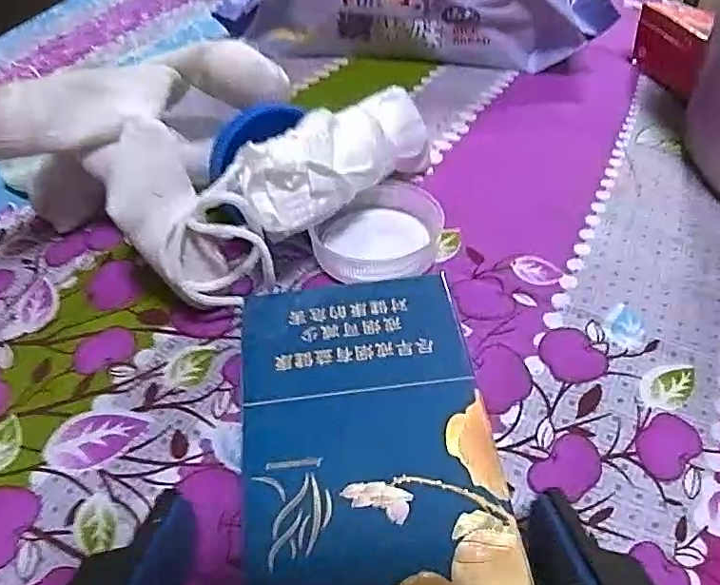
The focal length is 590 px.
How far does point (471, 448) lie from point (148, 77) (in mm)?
153

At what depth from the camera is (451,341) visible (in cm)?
14.1

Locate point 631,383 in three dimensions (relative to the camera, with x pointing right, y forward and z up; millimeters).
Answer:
(74, 147, -24)

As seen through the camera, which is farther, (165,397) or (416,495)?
(165,397)

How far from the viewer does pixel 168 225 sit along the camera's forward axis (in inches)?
5.81

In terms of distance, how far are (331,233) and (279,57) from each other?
0.160m

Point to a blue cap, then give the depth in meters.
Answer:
[254,134], 0.172 meters

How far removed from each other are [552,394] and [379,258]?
64 mm

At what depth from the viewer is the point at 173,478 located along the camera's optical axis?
13.1cm

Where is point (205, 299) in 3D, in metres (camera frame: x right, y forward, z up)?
(-0.042, 0.156, -0.001)

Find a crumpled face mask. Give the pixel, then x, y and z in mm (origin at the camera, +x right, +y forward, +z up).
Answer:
(325, 172), at (-10, 164, 34)

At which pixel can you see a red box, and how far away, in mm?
(672, 44), 254 mm

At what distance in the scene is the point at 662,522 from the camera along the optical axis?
118mm

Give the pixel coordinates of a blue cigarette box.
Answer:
[382,486]

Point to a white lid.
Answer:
(378, 241)

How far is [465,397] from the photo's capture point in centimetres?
12.9

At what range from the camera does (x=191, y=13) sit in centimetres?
36.5

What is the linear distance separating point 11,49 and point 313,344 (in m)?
0.402

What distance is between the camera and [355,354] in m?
0.139

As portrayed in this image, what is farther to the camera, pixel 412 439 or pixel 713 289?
pixel 713 289

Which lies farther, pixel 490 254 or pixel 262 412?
pixel 490 254

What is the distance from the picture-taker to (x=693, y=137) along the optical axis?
21.8 cm
